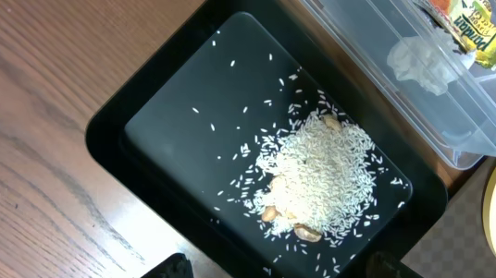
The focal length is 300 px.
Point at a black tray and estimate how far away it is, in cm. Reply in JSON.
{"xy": [155, 143], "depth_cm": 27.1}
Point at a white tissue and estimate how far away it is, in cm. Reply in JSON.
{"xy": [417, 61], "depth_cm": 23.3}
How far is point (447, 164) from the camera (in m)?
0.310
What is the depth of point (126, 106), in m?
0.247
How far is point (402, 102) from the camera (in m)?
0.293
